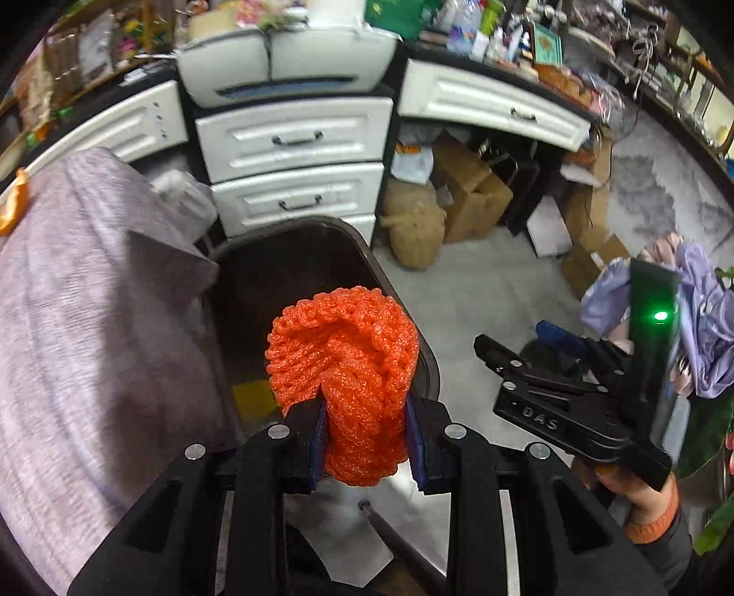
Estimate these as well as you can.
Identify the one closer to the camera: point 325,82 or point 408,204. point 325,82
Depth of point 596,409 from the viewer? 10.1 cm
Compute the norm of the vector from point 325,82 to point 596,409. 61.4 cm
